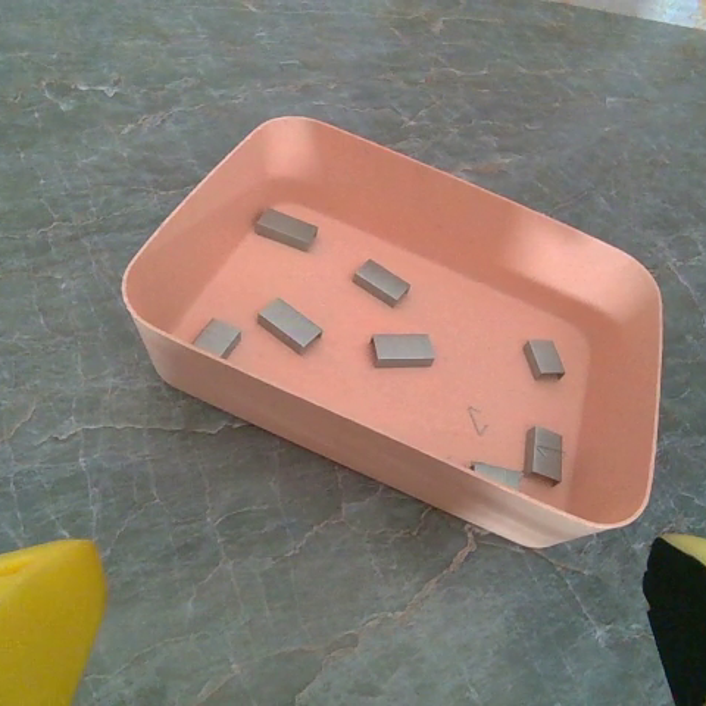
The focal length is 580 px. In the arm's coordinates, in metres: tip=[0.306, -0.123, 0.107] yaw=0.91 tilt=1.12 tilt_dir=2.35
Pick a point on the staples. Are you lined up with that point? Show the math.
Staples: pixel (402, 349)
Where the gripper would land if lowered vertically: (292, 666)
Gap right in the picture ≈ 0.034 m
Gap up in the picture ≈ 0.115 m
Picture right, in the arm's axes = (cos(yaw), sin(yaw)) = (cos(0.91), sin(0.91)) = (0.614, 0.790)
Picture up, in the arm's axes = (-sin(yaw), cos(yaw)) = (-0.790, 0.614)
Move = gap right · picture right + gap up · picture up = 0.034 · (0.614, 0.790) + 0.115 · (-0.790, 0.614) = (-0.070, 0.097) m
Target = tip + move = (0.306, -0.123) + (-0.070, 0.097) = (0.236, -0.026) m
Length of the move = √((-0.070)² + 0.097²) = 0.120 m
Lined up (within 0.02 m)? 0.120 ≥ 0.02, so no
